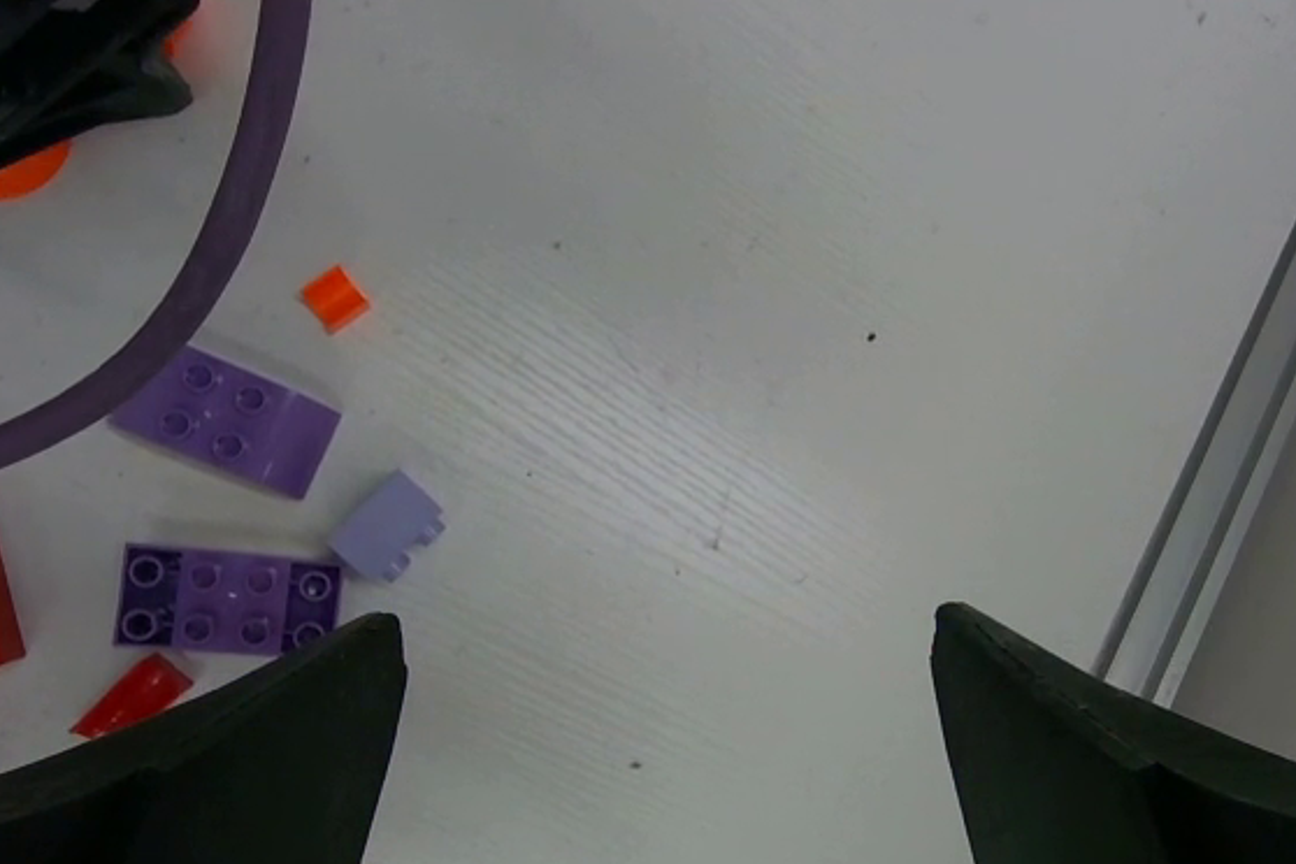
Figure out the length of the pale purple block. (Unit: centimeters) approximately 3.3 cm
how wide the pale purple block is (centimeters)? approximately 2.2 cm
